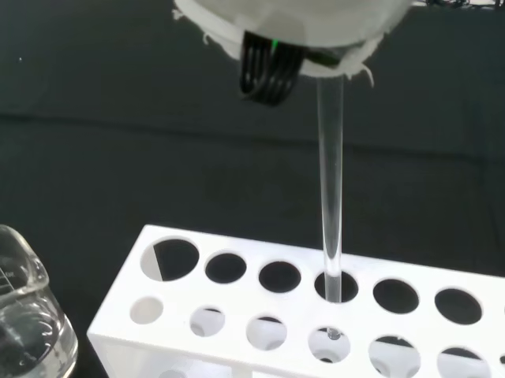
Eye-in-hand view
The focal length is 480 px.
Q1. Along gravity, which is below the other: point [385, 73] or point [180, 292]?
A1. point [385, 73]

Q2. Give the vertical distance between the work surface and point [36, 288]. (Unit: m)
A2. about 0.092 metres

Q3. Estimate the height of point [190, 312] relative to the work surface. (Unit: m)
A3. about 0.089 metres

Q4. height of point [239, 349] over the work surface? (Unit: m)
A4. about 0.090 metres

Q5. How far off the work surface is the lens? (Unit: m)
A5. about 0.291 metres

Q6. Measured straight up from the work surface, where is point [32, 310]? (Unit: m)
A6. about 0.034 metres

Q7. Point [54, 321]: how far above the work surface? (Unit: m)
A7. about 0.027 metres

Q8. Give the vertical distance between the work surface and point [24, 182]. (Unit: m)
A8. about 0.000 metres

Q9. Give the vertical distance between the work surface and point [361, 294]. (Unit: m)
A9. about 0.089 metres

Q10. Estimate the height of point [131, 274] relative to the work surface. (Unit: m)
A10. about 0.088 metres

